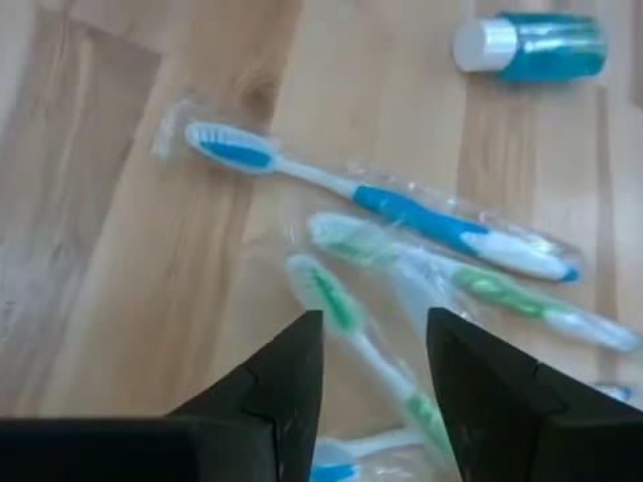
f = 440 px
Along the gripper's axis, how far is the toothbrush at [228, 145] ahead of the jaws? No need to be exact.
59mm
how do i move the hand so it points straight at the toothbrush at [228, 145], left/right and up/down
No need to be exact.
50mm left and 36mm up
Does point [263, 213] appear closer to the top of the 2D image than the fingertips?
yes
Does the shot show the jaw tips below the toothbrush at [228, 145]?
yes
